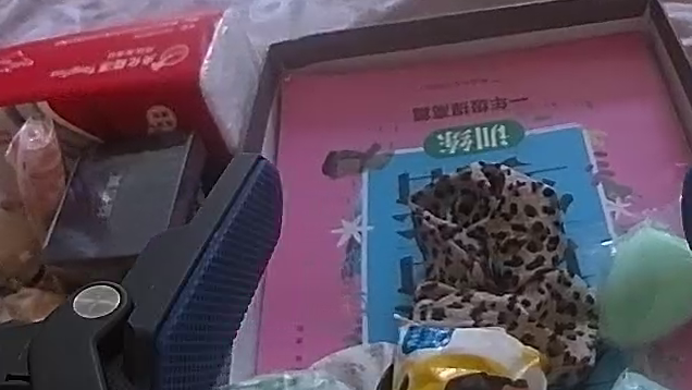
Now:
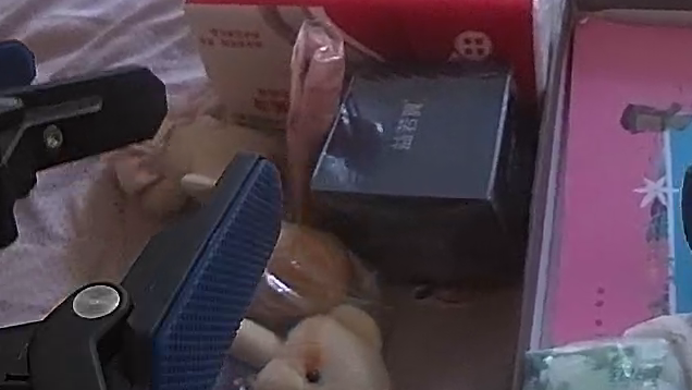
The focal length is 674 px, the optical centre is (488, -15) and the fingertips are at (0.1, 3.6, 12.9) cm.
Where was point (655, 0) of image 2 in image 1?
[355, 47]
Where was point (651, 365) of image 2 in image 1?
out of view
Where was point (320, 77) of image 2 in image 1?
[35, 164]
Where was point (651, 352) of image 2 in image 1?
[309, 381]
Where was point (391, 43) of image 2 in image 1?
[103, 125]
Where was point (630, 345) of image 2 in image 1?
[297, 376]
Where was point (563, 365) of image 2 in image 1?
out of view
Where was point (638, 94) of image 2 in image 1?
[340, 140]
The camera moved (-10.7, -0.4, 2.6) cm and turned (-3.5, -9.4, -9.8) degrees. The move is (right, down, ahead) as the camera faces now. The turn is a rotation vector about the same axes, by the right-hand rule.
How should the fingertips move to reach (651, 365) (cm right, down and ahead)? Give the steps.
In image 1: out of view, so can't triangulate
Depth ≈ 19.5 cm
Right of the camera ≈ 5.5 cm
Down from the camera ≈ 12.7 cm
From the fingertips = (right, down, depth) - fingertips = (5.5, 12.7, 19.5) - (0.1, 3.6, 12.9) = (5.4, 9.1, 6.6) cm
Between the fingers? no
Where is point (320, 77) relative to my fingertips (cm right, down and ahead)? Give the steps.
In image 1: (35, 164)
Lens distortion: too large to triangulate
Depth ≈ 26.0 cm
Right of the camera ≈ -6.6 cm
Down from the camera ≈ 3.7 cm
From the fingertips = (right, down, depth) - fingertips = (-6.6, 3.7, 26.0) - (0.1, 3.6, 12.9) = (-6.7, 0.1, 13.1) cm
Between the fingers? no
